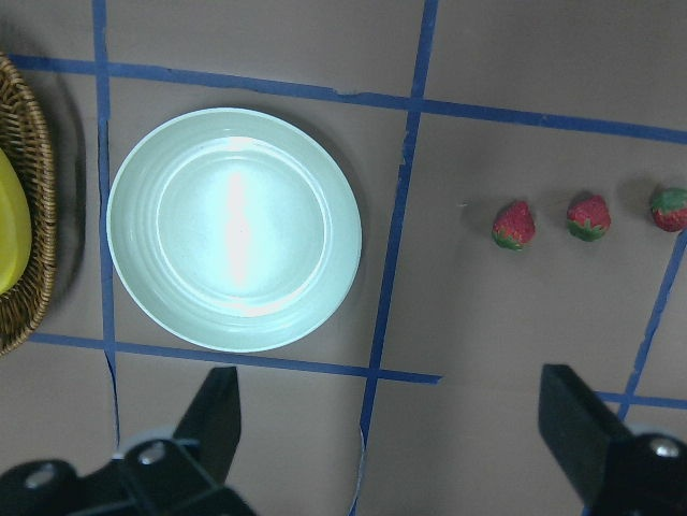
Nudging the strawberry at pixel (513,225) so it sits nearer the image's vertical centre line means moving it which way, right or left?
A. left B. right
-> A.
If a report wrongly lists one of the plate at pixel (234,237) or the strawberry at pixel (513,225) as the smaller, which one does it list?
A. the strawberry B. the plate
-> B.
